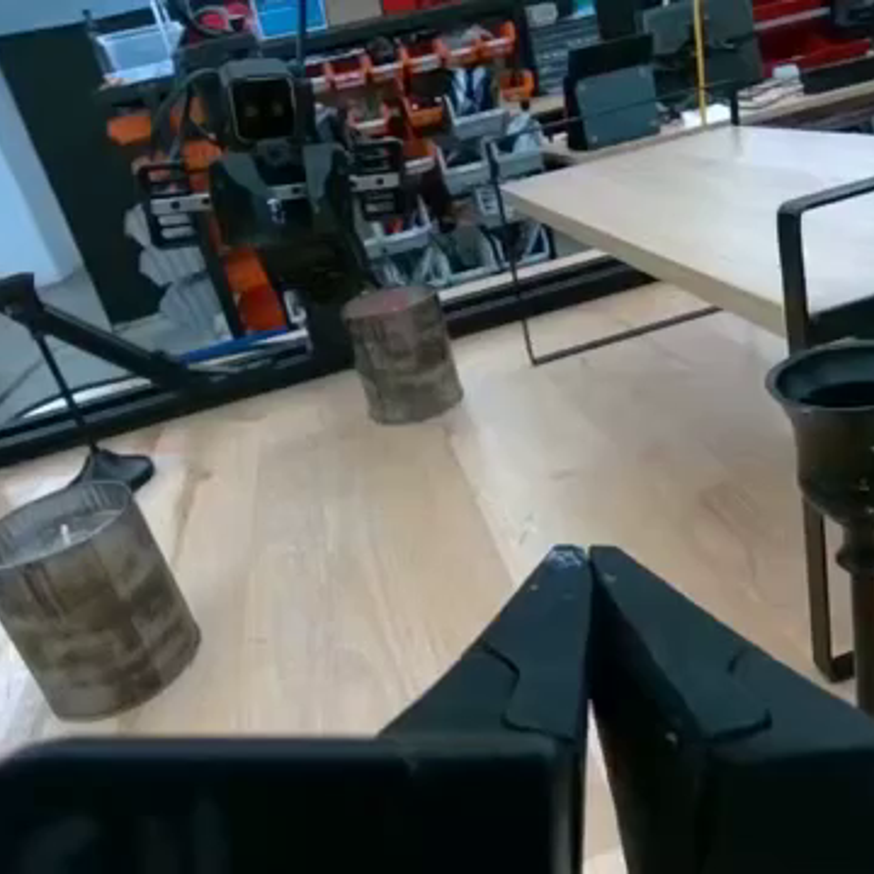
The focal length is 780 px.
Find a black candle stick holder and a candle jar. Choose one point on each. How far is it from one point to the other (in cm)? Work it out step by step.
Black candle stick holder: at (853, 389), depth ≈ 14.3 cm
Candle jar: at (66, 562), depth ≈ 33.8 cm
Difference across the image ≈ 26.3 cm
Depth difference = 33.8 - 14.3 = 19.5 cm
Distance = √(difference across the image² + depth difference²) = √(26.3² + 19.5²) = 32.7 cm
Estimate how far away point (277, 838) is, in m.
0.034
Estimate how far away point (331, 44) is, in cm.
213.3
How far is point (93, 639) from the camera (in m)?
0.354
